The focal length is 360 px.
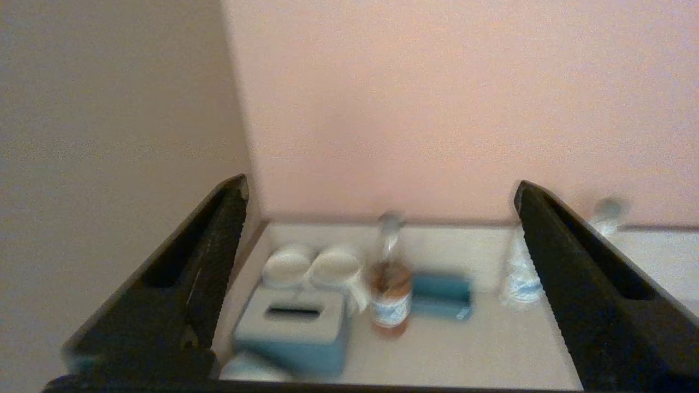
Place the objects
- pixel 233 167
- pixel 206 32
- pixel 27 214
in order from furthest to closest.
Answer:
pixel 233 167 > pixel 206 32 > pixel 27 214

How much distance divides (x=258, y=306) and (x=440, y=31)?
488mm

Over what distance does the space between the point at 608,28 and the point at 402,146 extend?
31.0cm

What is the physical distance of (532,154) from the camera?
0.56 m

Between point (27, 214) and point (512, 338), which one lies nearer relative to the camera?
point (27, 214)

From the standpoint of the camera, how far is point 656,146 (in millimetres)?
541

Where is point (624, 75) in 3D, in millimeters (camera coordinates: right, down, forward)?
(380, -173, 491)

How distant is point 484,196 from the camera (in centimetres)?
61.5

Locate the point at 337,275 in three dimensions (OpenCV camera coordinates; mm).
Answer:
(-23, 133, 629)

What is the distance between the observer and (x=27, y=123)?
244 millimetres

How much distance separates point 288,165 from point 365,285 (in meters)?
0.25

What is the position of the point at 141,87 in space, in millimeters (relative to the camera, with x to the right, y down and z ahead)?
(-205, -111, 345)

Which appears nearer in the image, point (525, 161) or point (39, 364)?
point (39, 364)

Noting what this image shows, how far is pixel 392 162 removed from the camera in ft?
1.95

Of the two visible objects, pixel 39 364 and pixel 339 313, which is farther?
pixel 339 313

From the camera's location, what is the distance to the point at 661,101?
1.659 ft

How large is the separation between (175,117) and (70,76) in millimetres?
126

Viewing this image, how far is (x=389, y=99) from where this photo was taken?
0.54 m

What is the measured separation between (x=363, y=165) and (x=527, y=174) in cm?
27.1

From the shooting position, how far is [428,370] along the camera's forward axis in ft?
1.81

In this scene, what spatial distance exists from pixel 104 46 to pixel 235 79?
9.25 inches

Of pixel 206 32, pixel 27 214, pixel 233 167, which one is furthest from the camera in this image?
pixel 233 167

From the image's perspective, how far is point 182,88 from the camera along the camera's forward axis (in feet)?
1.34
